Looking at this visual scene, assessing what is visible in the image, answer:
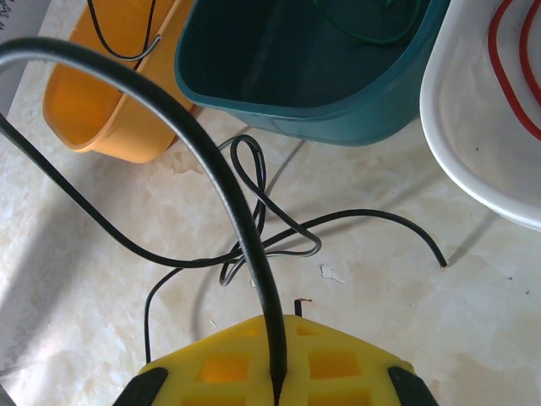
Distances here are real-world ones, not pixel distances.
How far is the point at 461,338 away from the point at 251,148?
0.175m

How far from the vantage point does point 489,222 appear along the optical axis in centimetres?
15.8

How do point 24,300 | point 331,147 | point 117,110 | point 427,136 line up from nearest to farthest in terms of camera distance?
point 427,136
point 331,147
point 117,110
point 24,300

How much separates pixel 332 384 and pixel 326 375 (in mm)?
12

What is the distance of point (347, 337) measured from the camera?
7.6cm

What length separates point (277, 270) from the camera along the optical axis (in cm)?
21.3

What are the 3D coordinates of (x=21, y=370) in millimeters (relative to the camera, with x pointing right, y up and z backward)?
(-263, -173, -347)

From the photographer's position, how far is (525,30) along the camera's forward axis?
0.164 m

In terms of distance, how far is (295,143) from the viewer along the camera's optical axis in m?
0.231

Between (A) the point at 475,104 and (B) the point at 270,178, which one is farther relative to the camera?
(B) the point at 270,178

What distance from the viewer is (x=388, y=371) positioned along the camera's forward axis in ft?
0.204

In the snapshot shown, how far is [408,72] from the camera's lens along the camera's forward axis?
0.132m

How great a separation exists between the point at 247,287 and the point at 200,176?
0.103 m

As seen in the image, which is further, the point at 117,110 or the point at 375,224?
the point at 117,110

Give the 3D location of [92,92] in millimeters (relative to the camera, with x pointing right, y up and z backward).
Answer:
(-188, 120, -348)

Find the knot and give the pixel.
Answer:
(254, 220)

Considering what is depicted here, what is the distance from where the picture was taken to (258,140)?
0.250 meters

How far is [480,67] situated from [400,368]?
0.148 m
